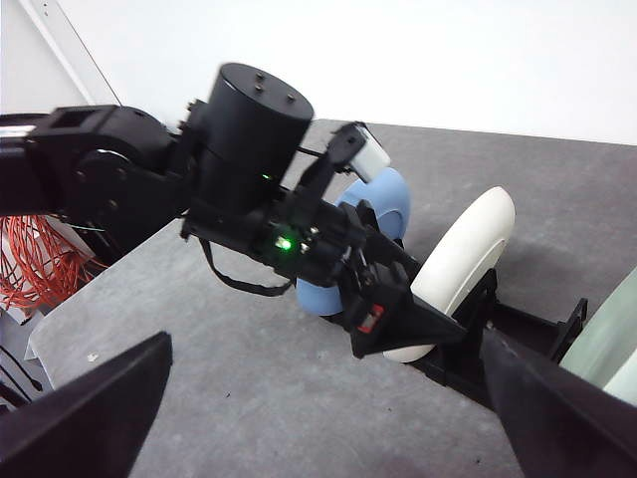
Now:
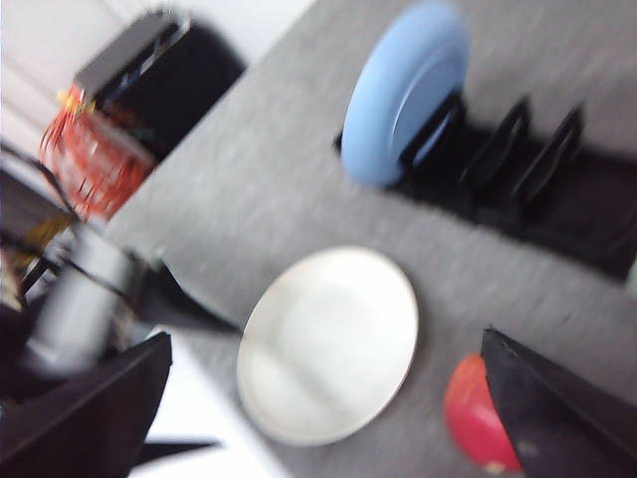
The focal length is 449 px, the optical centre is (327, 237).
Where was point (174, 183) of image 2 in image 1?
[121, 288]
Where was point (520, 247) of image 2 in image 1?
[443, 386]
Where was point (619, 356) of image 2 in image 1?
out of view
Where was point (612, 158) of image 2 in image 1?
[519, 316]
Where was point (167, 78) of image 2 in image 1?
hidden
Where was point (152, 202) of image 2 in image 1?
[93, 304]
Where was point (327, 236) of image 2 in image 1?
[270, 358]
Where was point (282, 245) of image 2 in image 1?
[223, 362]
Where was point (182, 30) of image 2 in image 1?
hidden
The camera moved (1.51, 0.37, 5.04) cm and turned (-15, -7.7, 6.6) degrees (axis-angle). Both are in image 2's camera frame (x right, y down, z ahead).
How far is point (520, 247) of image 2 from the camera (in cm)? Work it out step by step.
Same point in image 1: (443, 386)
Lens distortion: small
Corrected for the turn = (443, 386) rotated by (15, 7.7, -6.6) degrees = (513, 250)
Shift in x = 513 - 520 = -7 px, too small to triangulate
Depth by eye ~ 42.4 cm
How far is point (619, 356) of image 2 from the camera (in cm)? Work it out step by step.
Same point in image 1: out of view, so can't triangulate
Depth by eye ~ 33.6 cm
